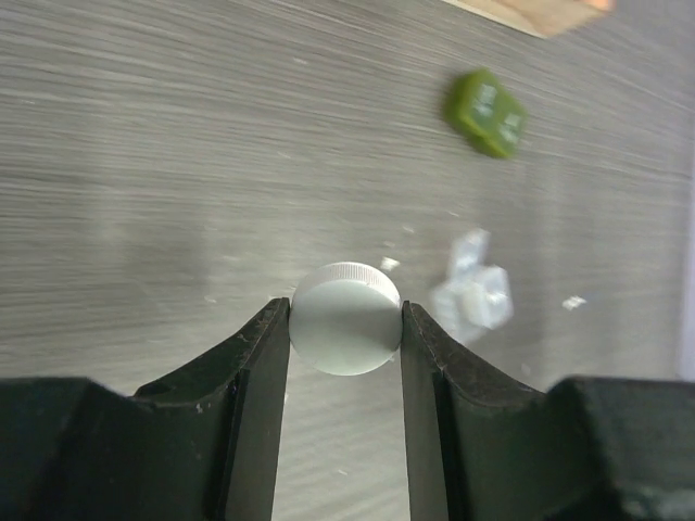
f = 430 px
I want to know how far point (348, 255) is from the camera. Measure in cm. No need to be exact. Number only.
26
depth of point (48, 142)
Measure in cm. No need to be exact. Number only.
17
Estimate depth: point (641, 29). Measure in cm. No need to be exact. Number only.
44
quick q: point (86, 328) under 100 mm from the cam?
no
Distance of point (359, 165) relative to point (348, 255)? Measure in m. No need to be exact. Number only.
0.06
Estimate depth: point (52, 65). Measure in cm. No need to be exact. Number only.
17
